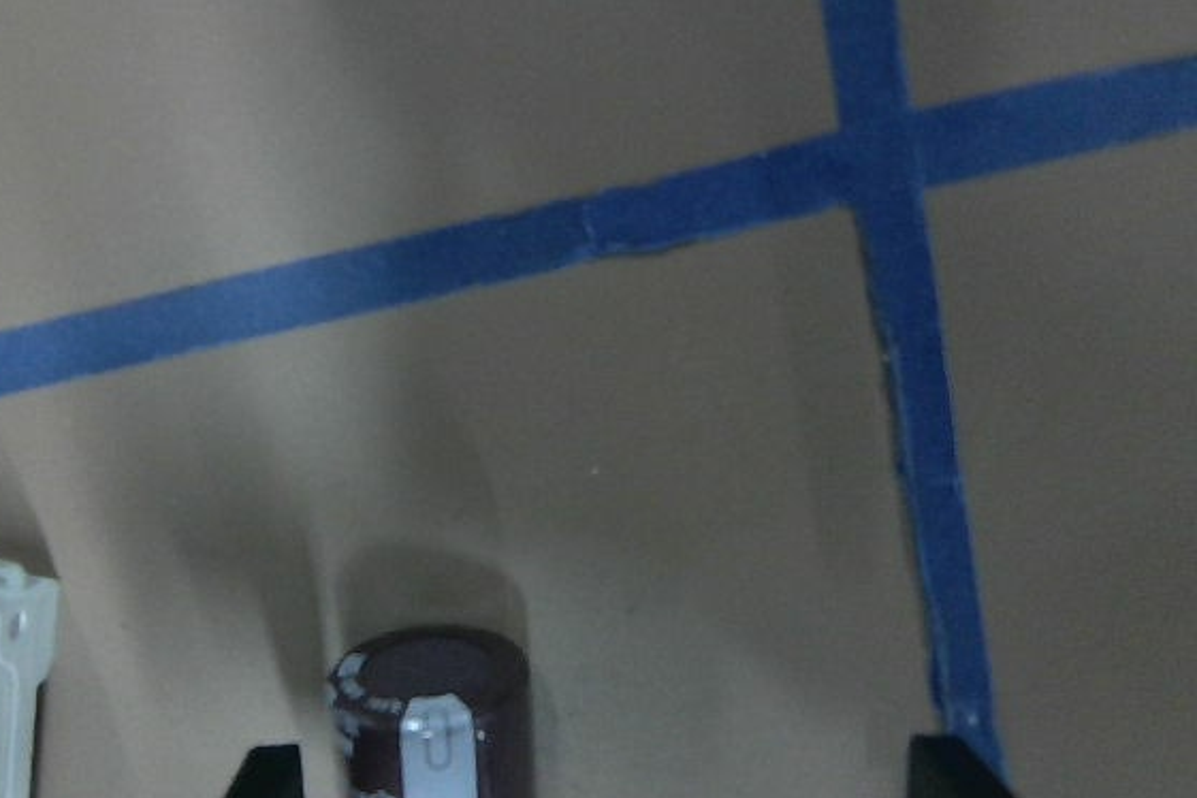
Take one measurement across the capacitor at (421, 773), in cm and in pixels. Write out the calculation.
Real span ~ 2.7 cm
Edges: (348, 777), (529, 769)
Apparent span = sqrt((529 - 348)**2 + (777 - 769)**2) = 181 px
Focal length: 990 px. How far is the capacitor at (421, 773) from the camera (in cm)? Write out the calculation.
Depth = focal length * real span / apparent span = 990 * 2.7 / 181 = 14.8 cm
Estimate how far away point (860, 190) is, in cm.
14.3
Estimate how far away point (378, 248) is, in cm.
14.9
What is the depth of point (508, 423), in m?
0.15
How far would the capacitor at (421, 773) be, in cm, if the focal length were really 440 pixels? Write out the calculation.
Depth = focal length * real span / apparent span = 440 * 2.7 / 181 = 6.6 cm
